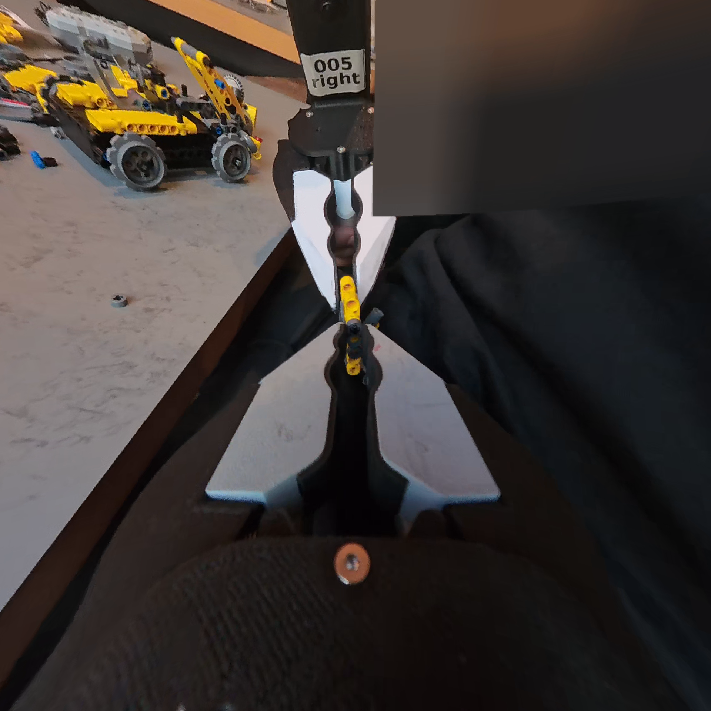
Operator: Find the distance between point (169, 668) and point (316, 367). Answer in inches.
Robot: Around 2.9 in
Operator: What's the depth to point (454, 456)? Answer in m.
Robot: Around 0.072 m
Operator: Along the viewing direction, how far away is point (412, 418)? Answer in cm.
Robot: Around 8.3 cm
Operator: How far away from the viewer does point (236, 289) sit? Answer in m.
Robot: Around 0.204 m
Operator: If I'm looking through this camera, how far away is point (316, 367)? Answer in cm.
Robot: Around 10.2 cm
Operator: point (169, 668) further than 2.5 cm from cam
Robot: Yes
